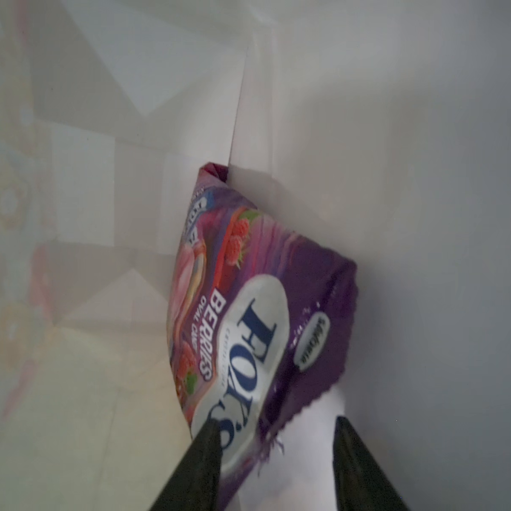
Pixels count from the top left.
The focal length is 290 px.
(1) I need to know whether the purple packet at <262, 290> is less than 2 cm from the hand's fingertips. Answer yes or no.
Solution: No.
